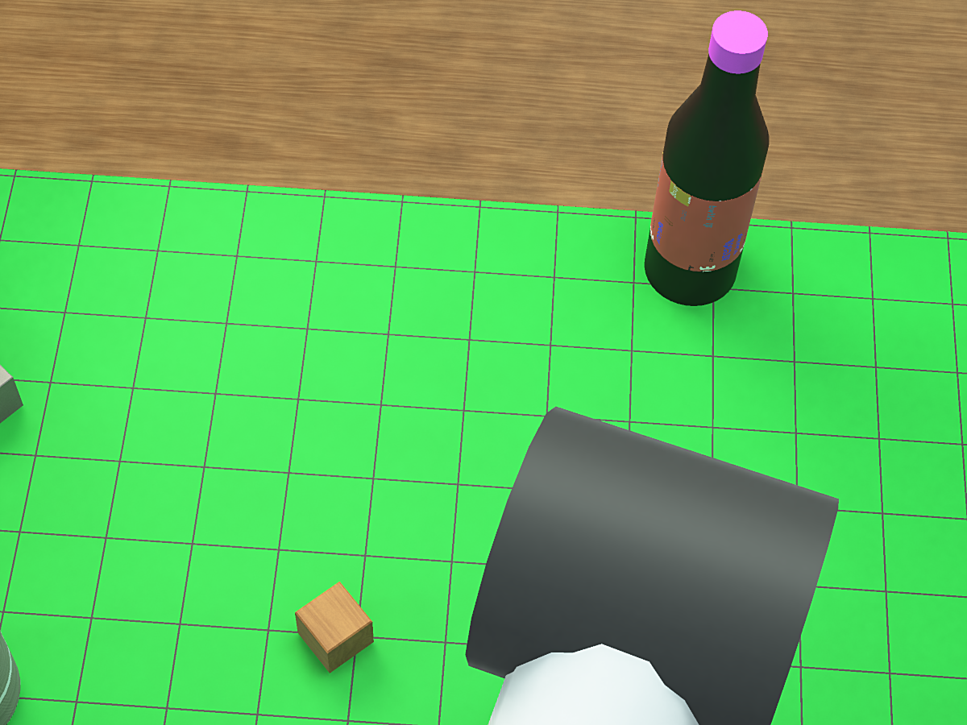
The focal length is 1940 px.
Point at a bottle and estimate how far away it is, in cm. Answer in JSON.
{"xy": [711, 171], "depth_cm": 111.8}
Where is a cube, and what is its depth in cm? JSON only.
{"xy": [334, 627], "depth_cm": 108.7}
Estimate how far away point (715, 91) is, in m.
1.08
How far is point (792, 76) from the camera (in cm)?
253.1
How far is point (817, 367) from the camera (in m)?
1.22
